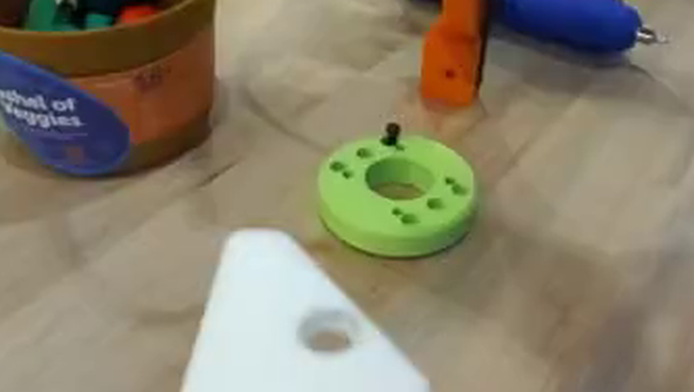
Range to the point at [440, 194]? 0.408 m.
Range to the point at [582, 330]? 0.364 m.
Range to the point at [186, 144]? 0.463 m.
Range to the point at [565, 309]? 0.374 m.
